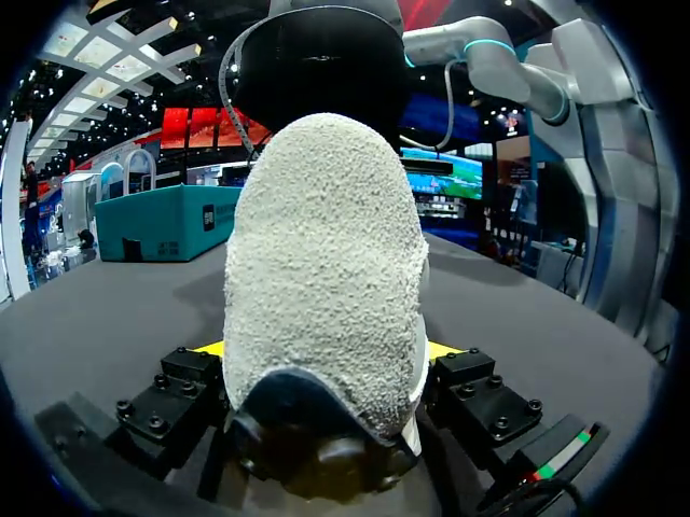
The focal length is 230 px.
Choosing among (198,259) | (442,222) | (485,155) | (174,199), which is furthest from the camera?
(485,155)

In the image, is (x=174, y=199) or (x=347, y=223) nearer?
(x=347, y=223)

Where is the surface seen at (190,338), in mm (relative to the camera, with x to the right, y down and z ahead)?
(-122, 67, 152)

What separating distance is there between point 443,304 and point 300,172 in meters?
0.22

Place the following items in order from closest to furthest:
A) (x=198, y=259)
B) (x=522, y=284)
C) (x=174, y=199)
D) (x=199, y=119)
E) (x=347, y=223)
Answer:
(x=347, y=223)
(x=522, y=284)
(x=174, y=199)
(x=198, y=259)
(x=199, y=119)

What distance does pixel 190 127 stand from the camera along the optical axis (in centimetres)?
383.3

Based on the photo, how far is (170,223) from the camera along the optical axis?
0.33 meters

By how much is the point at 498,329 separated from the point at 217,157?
542.9 centimetres

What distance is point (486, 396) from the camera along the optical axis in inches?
1.84

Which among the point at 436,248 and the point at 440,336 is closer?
the point at 440,336

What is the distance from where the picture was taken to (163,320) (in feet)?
0.56

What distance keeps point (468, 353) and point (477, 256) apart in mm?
450

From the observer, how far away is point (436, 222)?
2.50 m

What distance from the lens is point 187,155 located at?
401.4 cm

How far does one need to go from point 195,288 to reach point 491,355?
1.064ft

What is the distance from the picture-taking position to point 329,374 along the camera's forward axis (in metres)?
0.05

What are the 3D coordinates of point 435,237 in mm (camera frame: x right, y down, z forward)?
(296, -62, 651)

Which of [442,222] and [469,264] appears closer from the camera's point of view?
[469,264]

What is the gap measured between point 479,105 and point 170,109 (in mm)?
6813

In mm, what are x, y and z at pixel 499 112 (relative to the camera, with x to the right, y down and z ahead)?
(3270, -2943, 3020)

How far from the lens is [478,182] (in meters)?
2.73

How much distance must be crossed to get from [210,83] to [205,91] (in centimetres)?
22.1

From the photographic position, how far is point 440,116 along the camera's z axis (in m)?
2.77
